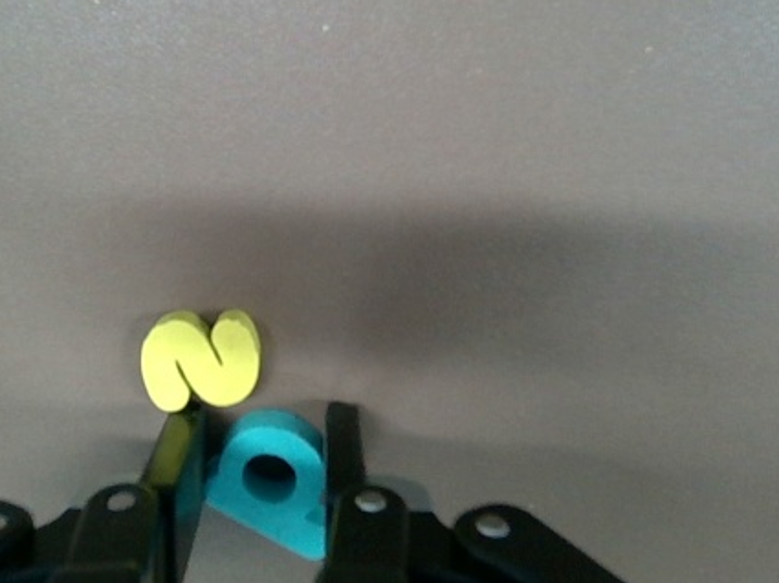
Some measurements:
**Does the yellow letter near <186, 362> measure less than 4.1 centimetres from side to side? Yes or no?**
Yes

